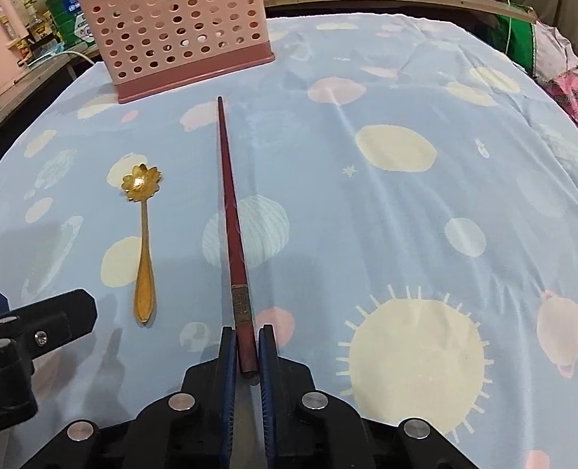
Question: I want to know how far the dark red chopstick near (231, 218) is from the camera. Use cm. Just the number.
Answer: 17.0

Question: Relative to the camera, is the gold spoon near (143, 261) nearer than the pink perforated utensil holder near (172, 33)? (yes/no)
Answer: Yes

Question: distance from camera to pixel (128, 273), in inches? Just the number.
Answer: 6.4

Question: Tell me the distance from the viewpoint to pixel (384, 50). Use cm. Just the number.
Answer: 32.5

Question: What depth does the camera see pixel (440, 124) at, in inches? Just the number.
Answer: 8.4

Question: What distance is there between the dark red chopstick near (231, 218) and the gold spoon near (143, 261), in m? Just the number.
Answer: 0.054

